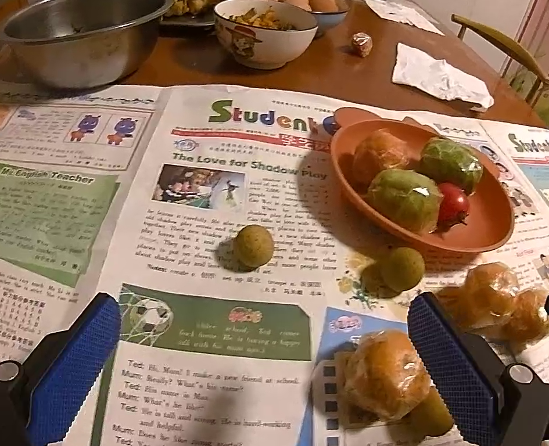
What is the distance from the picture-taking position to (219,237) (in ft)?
0.705

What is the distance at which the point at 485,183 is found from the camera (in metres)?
0.269

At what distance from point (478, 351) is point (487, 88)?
0.566 metres

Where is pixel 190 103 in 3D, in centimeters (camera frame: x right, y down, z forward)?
(-7.4, -10.5, 29.8)

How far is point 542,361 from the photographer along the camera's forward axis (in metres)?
0.186

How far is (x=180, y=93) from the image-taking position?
0.306m

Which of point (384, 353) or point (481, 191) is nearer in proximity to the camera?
point (384, 353)

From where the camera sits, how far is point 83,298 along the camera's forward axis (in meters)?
0.171

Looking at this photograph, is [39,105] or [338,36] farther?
[338,36]

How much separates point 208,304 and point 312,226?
0.085 metres

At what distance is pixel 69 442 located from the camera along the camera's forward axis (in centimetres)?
12.3

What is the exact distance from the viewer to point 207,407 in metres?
0.151

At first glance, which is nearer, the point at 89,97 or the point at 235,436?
the point at 235,436

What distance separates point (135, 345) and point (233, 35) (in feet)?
0.967

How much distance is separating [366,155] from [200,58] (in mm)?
238

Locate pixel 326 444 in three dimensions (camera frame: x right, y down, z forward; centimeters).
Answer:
(2.5, 10.6, 14.7)

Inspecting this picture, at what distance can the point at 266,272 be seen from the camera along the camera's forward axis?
0.674ft

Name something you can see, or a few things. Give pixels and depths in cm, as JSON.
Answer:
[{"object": "wooden table", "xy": [426, 51], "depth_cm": 53.2}]
